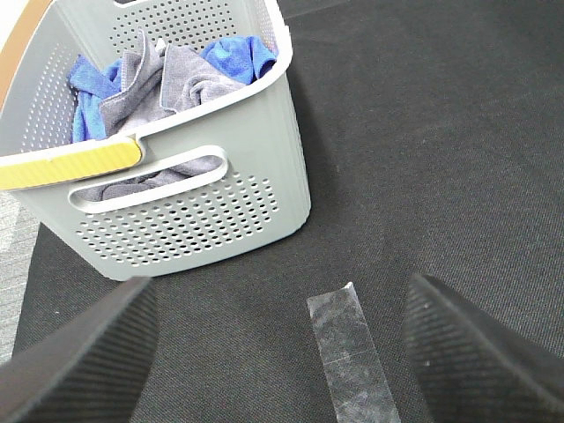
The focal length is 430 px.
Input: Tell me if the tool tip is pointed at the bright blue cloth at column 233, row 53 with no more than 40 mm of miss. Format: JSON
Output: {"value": false}
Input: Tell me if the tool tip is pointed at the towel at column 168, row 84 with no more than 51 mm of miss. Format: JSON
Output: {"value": false}
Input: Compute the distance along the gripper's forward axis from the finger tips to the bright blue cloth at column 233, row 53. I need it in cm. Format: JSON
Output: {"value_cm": 43.6}
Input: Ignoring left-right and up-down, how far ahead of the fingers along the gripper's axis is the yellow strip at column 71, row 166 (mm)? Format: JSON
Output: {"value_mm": 184}
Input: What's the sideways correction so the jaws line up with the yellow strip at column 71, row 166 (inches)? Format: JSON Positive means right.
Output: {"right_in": -5.5}
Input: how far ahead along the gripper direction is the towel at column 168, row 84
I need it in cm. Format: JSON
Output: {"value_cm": 37.4}
